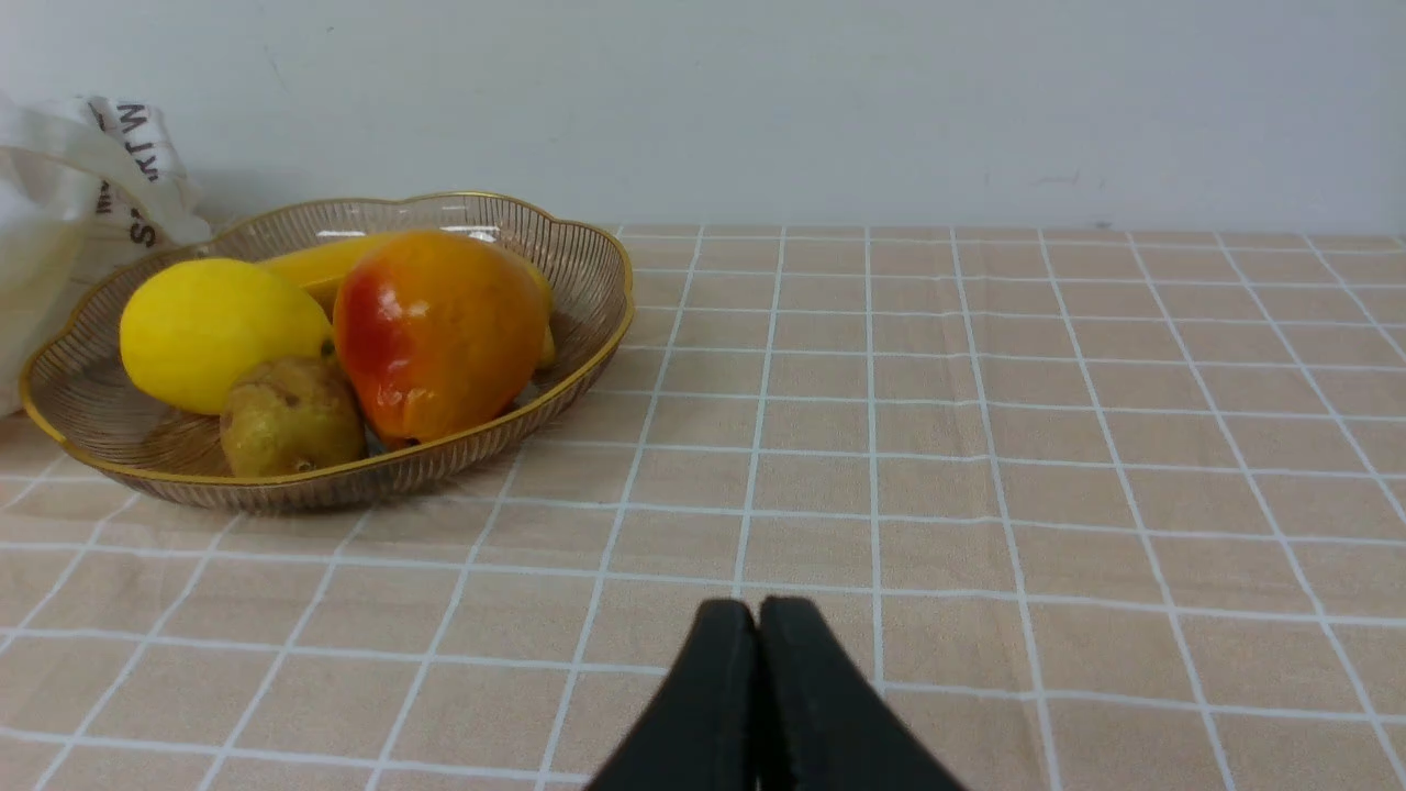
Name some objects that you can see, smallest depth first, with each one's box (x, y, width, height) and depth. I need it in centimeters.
brown green round fruit: [220, 356, 146, 121], 35.7 cm
yellow lemon: [120, 258, 212, 157], 39.4 cm
brown fruit basket: [20, 192, 615, 320], 41.7 cm
white plastic bag: [0, 92, 211, 323], 44.4 cm
yellow banana: [261, 232, 296, 138], 47.4 cm

